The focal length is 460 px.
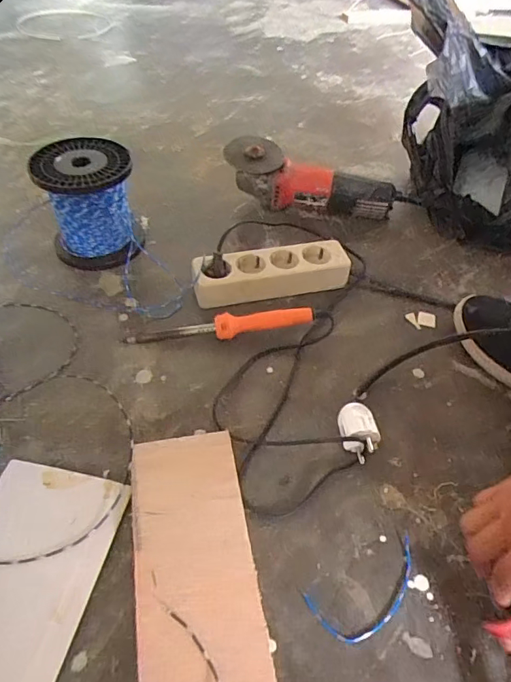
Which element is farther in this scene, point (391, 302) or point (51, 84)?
point (51, 84)

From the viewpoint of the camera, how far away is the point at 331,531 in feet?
1.345

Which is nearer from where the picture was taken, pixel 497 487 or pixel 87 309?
pixel 497 487

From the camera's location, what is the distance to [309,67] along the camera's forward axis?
1.172 m

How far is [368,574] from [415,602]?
4.0cm

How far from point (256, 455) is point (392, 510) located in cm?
13.6

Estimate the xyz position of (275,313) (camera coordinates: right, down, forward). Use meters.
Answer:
(0.024, -0.033, 0.543)

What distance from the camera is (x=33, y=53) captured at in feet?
3.689

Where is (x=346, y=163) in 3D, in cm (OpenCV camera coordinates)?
(17.1, -33.3, 86.5)

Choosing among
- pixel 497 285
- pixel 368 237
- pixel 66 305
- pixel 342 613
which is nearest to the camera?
pixel 342 613

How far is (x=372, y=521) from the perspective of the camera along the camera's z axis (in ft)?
1.372

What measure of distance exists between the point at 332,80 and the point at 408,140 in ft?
1.648

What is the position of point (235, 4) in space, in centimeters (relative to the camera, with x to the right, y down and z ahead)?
(-6.9, -115.9, 158.5)

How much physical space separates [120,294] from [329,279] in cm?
27.1

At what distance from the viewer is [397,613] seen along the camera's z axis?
1.210ft

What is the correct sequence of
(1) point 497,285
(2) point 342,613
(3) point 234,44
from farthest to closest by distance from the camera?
(3) point 234,44 > (1) point 497,285 > (2) point 342,613

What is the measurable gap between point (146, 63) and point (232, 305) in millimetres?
865

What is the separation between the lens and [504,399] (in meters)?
0.519

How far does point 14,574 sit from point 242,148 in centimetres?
59.4

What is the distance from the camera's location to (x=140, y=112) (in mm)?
949

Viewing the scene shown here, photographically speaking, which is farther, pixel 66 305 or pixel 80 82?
pixel 80 82

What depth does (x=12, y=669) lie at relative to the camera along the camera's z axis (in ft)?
1.083

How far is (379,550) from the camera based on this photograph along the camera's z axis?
1.318ft
